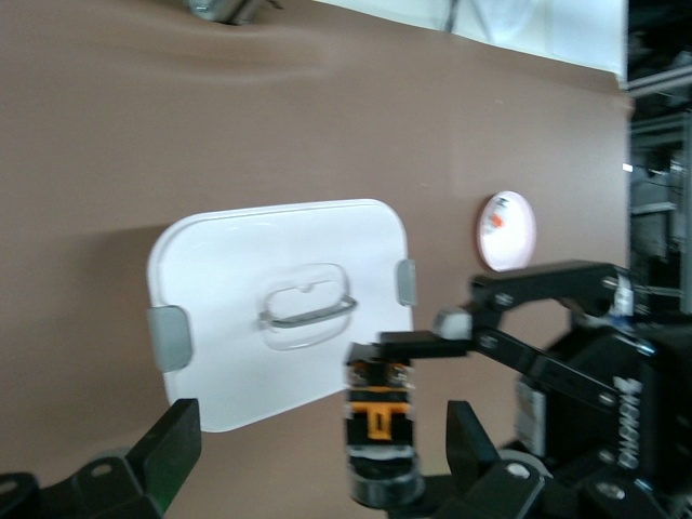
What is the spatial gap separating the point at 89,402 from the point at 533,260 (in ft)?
3.07

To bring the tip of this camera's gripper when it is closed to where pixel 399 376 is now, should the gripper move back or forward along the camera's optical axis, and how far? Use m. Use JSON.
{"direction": "forward", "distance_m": 0.022}

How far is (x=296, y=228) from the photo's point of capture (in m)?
0.48

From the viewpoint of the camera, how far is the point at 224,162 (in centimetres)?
58.5

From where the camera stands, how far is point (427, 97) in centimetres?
79.1

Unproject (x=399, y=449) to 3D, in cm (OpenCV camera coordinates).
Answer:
(2.2, 8.0, 18.1)

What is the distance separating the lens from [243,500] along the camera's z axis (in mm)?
629

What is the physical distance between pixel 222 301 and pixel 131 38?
353mm

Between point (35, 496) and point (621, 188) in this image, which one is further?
point (621, 188)

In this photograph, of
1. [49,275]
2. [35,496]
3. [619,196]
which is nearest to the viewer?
[35,496]

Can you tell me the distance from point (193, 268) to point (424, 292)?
1.633 feet

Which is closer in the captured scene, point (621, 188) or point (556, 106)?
point (556, 106)

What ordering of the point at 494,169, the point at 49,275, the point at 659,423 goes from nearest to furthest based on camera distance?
the point at 659,423, the point at 49,275, the point at 494,169

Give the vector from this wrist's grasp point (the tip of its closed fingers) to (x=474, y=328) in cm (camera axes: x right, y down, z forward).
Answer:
(6.7, -3.3, 2.7)

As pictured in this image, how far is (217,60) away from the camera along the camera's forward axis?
57.2 cm

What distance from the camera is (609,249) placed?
1229 mm

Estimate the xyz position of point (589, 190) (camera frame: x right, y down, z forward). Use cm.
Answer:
(66.3, -20.2, 114.6)

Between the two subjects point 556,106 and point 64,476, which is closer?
point 64,476

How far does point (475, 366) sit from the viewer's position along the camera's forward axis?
2.993 ft

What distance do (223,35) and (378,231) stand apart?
0.35 meters

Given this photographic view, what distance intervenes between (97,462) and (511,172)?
97.9cm

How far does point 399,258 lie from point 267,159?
0.802 feet

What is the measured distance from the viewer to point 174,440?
5.14 inches

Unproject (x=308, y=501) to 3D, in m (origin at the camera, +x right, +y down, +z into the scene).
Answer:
(-0.068, 0.395, 0.693)

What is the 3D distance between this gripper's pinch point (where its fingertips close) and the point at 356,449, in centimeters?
3.1

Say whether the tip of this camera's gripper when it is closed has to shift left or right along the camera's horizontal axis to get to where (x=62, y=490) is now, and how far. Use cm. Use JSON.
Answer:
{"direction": "left", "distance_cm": 6.2}

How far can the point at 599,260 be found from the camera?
3.935ft
